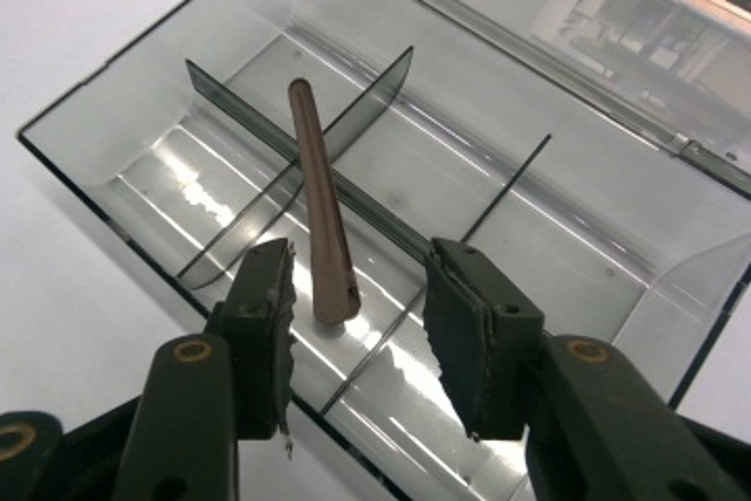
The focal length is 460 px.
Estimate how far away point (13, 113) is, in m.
0.19
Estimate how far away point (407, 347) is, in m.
0.16
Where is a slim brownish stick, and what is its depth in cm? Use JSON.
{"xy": [334, 287], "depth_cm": 13.2}
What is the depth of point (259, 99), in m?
0.19
